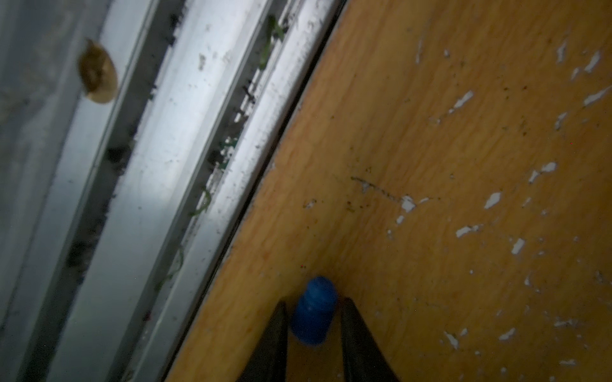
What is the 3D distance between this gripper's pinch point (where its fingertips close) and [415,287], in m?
0.052

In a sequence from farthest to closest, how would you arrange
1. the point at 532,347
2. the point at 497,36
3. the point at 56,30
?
1. the point at 532,347
2. the point at 497,36
3. the point at 56,30

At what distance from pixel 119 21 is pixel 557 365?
262 millimetres

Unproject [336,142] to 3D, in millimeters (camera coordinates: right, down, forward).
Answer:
(11, -18, 86)

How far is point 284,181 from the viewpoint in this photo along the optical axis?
8.7 centimetres

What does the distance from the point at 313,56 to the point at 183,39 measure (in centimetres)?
4.5

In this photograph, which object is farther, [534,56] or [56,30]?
[534,56]

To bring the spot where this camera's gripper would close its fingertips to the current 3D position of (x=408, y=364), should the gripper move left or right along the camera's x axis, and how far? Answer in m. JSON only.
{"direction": "right", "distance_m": 0.051}

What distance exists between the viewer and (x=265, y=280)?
0.094 m

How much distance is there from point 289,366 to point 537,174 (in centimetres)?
14.5

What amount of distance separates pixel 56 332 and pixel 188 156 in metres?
0.091

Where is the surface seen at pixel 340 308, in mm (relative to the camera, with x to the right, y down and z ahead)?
(14, 52, 101)

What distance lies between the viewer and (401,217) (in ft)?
0.314

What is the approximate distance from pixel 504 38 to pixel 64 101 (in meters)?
0.162

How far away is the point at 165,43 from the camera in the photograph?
0.249 feet

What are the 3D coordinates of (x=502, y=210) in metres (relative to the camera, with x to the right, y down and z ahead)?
(0.091, 0.010, 0.102)

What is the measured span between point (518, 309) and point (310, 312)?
0.115m

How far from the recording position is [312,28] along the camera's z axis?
0.249ft

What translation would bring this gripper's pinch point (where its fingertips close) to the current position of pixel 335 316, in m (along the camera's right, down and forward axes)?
(0.011, 0.006, 0.007)

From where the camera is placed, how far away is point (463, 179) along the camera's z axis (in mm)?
96

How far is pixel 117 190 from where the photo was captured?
0.269ft

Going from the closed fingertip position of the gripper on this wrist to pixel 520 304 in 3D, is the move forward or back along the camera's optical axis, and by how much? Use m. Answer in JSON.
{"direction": "forward", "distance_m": 0.019}

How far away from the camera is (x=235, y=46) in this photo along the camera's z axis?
2.94 inches

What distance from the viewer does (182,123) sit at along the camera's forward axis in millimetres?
77

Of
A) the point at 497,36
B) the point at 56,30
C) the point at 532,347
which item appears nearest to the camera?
the point at 56,30

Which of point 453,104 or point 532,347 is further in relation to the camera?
point 532,347
